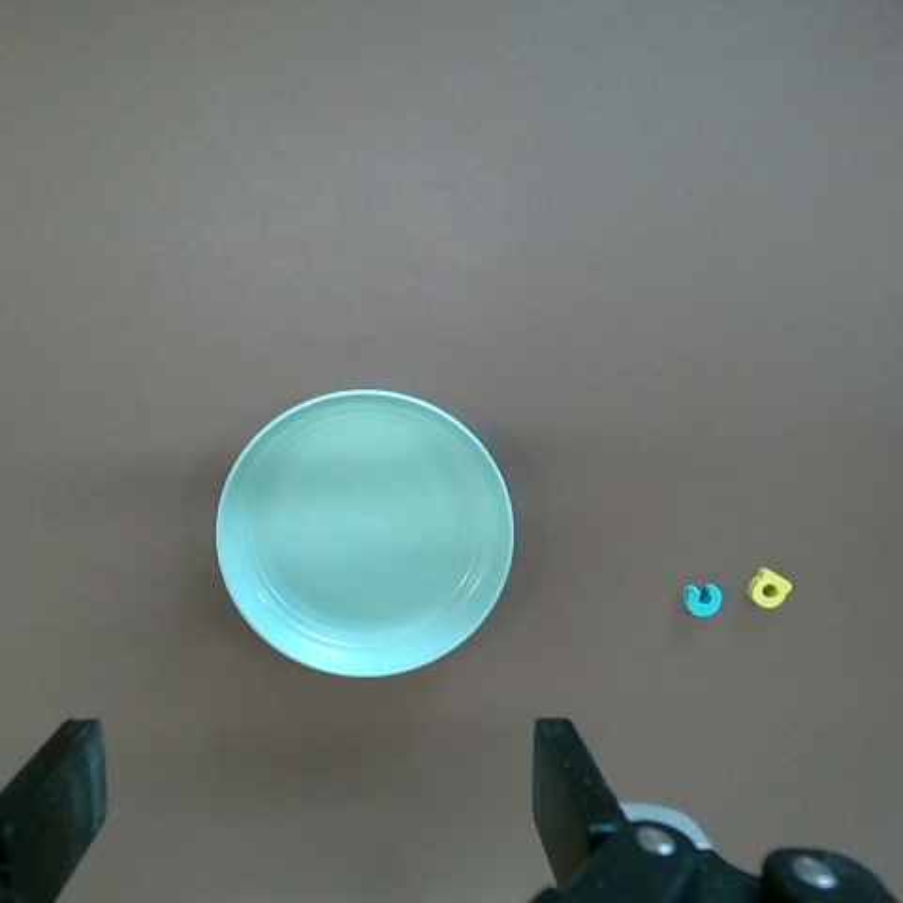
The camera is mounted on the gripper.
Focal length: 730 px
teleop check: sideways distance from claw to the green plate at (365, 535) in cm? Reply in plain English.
Maybe 0.9 centimeters right.
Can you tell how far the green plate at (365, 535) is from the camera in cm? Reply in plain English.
Around 50.8 centimeters.
